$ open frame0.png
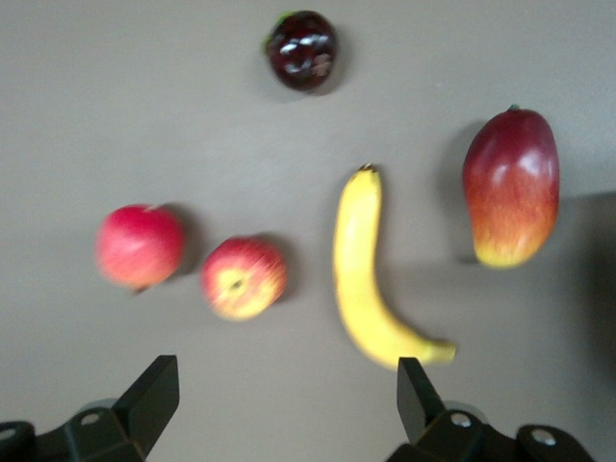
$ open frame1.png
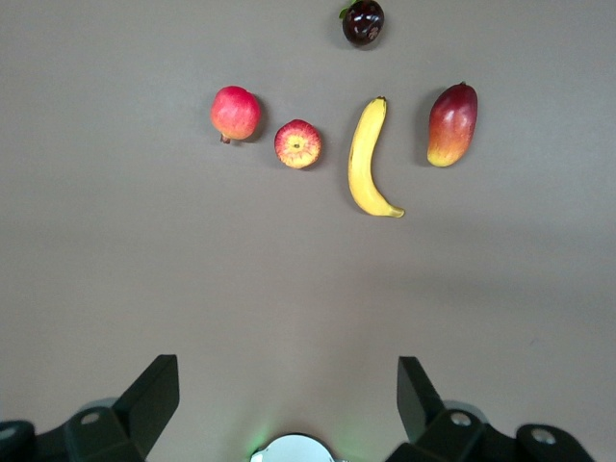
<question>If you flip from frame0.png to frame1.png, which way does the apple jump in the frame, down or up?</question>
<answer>up</answer>
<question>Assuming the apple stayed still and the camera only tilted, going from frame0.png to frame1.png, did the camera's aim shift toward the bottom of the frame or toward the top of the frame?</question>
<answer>toward the bottom of the frame</answer>
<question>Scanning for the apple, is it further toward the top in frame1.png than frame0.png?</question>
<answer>yes</answer>
